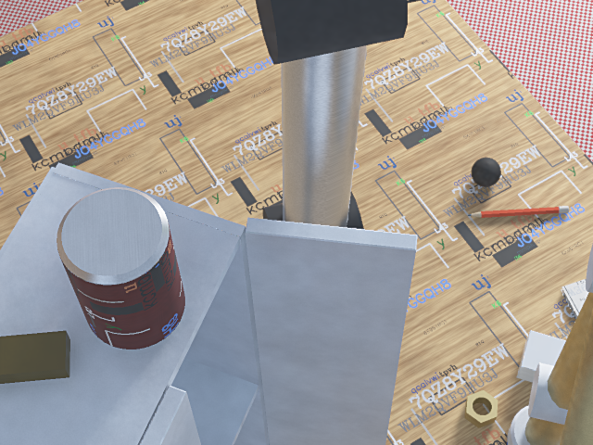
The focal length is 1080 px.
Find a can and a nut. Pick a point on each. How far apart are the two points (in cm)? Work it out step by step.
Can: at (122, 267), depth ≈ 69.3 cm
Nut: at (483, 400), depth ≈ 138.5 cm
Gap across the image ≈ 40.3 cm
Depth gap = 138.5 - 69.3 = 69.2 cm
Straight-line distance = sqrt(gap across the image^2 + depth gap^2) = sqrt(40.3^2 + 69.2^2) = 80.1 cm
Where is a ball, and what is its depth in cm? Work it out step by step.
Location: (485, 171)
Edges: (471, 172), (500, 172)
Size in the image = 500 - 471 = 29 px
Physical size ≈ 4.2 cm
Depth = focal length * physical size / size in the image = 1080 * 4.2 / 29 = 156.4 cm
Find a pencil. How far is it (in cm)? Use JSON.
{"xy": [521, 211], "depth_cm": 153.1}
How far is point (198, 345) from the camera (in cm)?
105.7
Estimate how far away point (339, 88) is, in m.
0.976
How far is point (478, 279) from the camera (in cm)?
148.8
